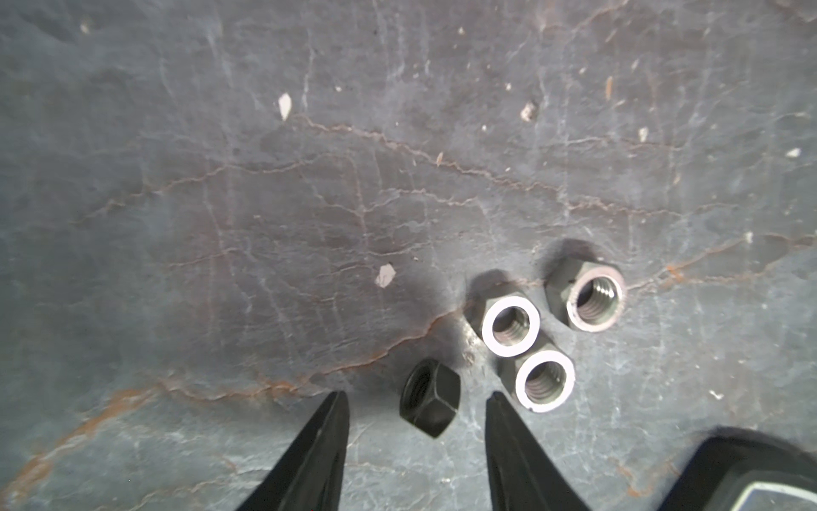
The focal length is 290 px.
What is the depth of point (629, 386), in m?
0.126
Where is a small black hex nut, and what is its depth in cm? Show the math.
Pixel: (430, 396)
Opposite edges: (407, 380), (456, 413)
Size in pixels = √((456 - 407)² + (413 - 380)²) = 59 px
Real size ≈ 2.1 cm
Depth = focal length × real size / size in pixels = 290 × 2.1 / 59 = 10.3 cm
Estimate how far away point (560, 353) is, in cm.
10.3
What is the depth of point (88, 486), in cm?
10.0
